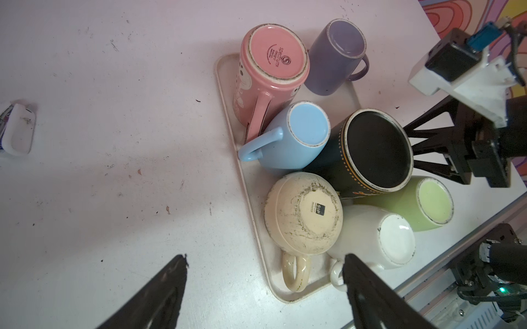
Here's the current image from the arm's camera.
[request] Suppose a robot drags the white mug seen at x=376, y=235 a little to the right. Relative to the image, is that toward the centre or away from the centre?
(A) away from the centre
(B) toward the centre
[reply] A
[request] Imagine wiping the image blank with a sideways stroke beginning at the left border. Does the white mug seen at x=376, y=235 vanish ahead of the centre point?
(A) yes
(B) no
[reply] B
[request] If a tool sits on the left side of the black mug seen at x=365, y=160 in the camera's view and pushes it sideways, will the black mug seen at x=365, y=160 move away from the gripper?
(A) no
(B) yes
[reply] B
[request] If someone wants the gripper to back off from the black mug seen at x=365, y=160, which way, left or right, should they move it in the camera's view?
(A) left
(B) right
[reply] A
[request] Cropping away the lower part of the picture bit by bit, which of the pink mug seen at x=273, y=70 or the black mug seen at x=365, y=160 is the last to remain?
(A) the black mug
(B) the pink mug
[reply] B
